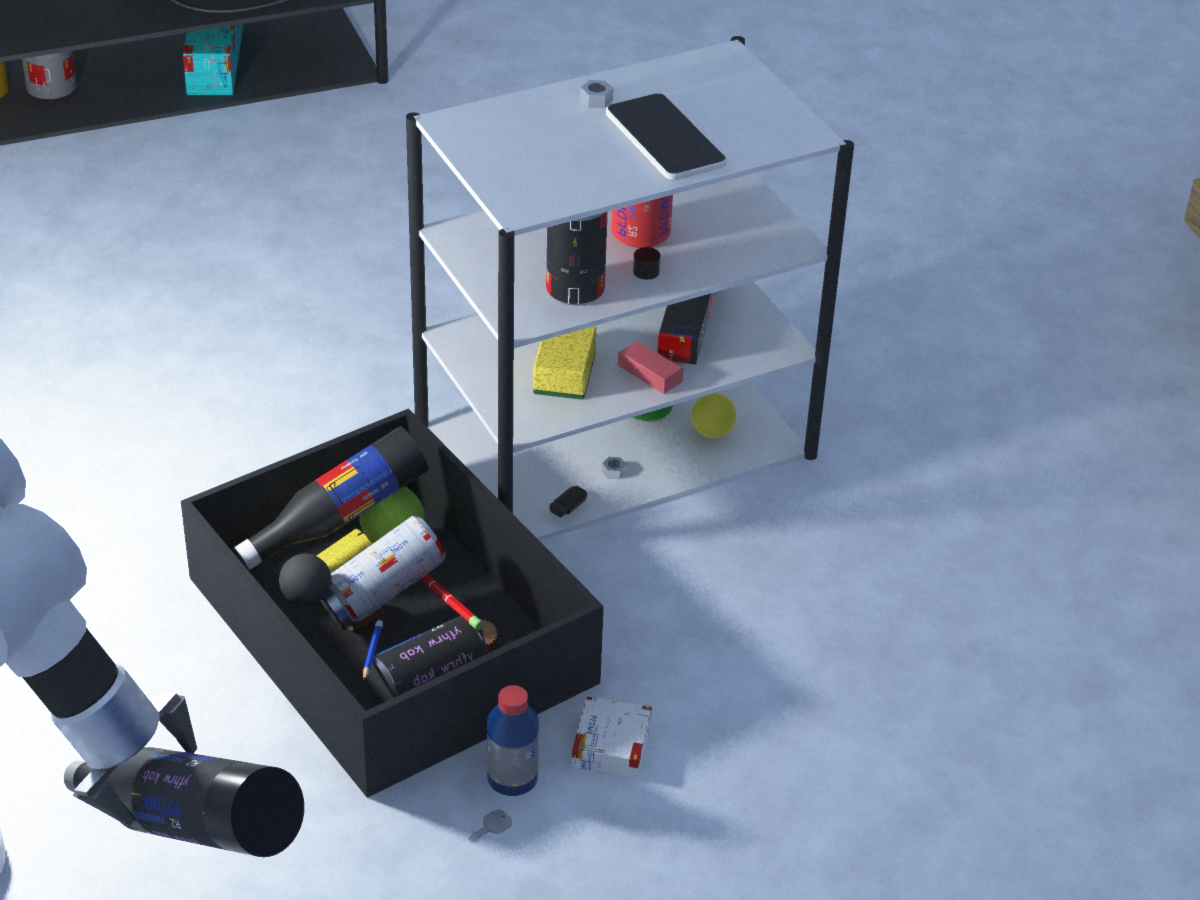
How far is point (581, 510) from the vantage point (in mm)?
2752

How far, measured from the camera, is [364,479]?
2.56 meters

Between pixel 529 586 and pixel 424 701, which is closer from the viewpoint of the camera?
pixel 424 701

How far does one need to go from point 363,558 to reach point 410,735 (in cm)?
23.2

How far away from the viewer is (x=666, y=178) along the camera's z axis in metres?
2.49

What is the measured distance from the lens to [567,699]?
2524 millimetres

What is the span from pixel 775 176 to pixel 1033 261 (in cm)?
39.9

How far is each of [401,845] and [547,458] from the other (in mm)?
625

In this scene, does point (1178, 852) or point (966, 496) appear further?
point (966, 496)

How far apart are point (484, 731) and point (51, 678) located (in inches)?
25.28

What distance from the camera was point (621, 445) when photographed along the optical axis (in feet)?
9.34

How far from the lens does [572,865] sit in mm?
2348

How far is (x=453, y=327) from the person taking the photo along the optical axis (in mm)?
2773

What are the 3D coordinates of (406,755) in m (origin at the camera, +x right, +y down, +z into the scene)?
(-0.203, 0.321, 2.408)

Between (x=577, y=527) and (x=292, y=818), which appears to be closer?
(x=292, y=818)

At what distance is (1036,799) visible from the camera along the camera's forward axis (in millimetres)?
2434

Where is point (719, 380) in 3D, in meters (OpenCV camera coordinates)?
(0.141, -0.082, 2.709)
